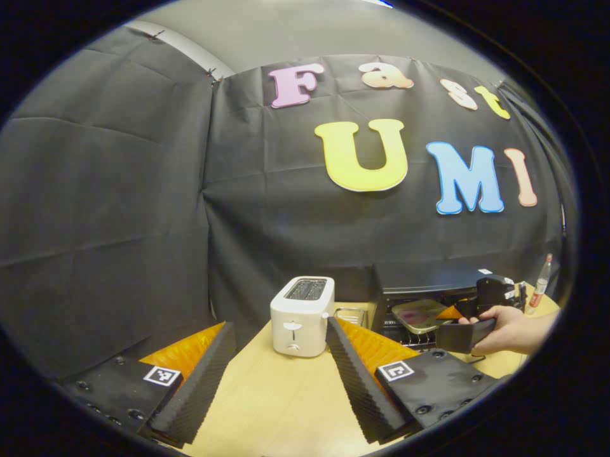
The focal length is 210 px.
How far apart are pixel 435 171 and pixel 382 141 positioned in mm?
242

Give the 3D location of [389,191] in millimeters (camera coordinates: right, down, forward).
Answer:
(306, -148, 671)

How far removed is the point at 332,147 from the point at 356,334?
762 mm

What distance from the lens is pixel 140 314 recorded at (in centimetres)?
42.9

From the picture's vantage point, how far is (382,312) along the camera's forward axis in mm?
395

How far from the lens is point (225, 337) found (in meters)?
0.111

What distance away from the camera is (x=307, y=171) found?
74.5 cm

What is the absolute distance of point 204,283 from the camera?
732 millimetres

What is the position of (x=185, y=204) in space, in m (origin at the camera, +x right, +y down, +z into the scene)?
(-0.465, -0.113, 0.697)

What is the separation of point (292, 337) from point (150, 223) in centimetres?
59.7

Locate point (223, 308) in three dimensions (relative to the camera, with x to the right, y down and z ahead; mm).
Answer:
(-391, 455, 882)

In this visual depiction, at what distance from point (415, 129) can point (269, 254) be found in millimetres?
856

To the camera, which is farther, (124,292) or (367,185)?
(367,185)

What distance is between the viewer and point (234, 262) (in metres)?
0.830

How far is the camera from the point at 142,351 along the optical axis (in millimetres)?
383

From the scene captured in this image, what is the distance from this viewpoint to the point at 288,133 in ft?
2.592

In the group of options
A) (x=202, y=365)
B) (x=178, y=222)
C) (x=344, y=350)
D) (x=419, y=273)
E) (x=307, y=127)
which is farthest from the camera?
(x=307, y=127)

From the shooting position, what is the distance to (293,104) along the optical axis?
31.80 inches

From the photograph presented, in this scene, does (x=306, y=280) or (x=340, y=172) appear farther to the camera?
(x=340, y=172)

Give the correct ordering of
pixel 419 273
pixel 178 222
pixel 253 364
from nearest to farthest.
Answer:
1. pixel 253 364
2. pixel 419 273
3. pixel 178 222

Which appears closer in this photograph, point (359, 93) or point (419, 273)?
point (419, 273)

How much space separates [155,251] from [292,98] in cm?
98.9

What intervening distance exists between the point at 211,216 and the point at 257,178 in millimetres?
277
